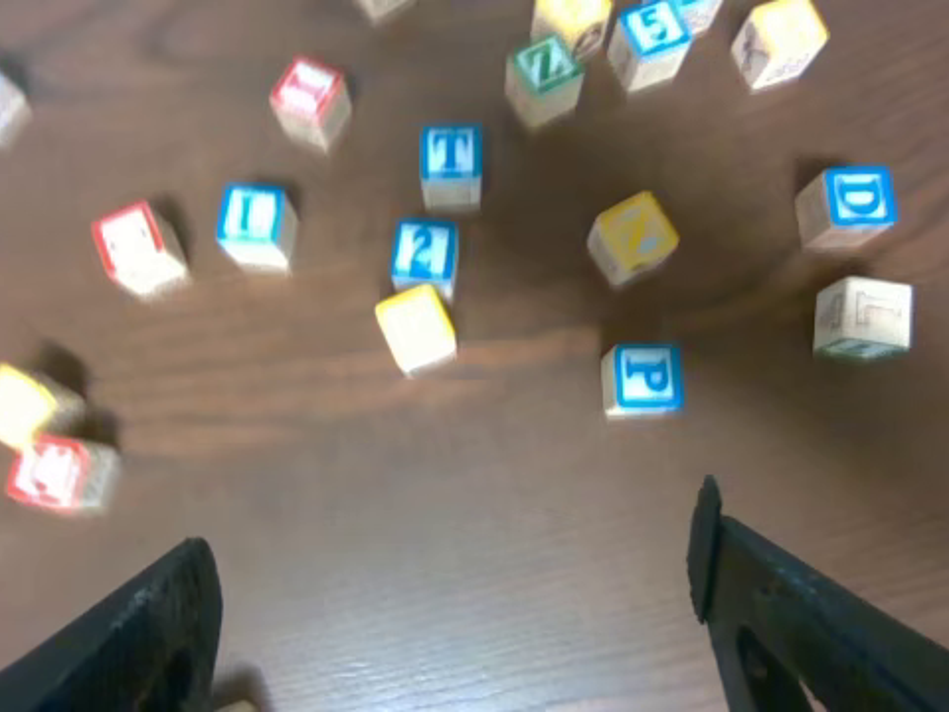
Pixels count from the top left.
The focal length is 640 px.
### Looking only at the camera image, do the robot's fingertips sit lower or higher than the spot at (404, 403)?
Lower

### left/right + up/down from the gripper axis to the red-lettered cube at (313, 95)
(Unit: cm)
7.0 cm left / 5.5 cm up

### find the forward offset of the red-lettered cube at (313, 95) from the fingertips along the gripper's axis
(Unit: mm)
Approx. 281 mm

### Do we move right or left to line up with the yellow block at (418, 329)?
Left

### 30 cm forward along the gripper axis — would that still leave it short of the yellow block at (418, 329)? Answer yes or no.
No

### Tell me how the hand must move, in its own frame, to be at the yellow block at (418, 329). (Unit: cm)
1.4 cm left / 4.3 cm down / 20.7 cm forward

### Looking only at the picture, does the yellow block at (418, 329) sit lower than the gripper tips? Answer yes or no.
No

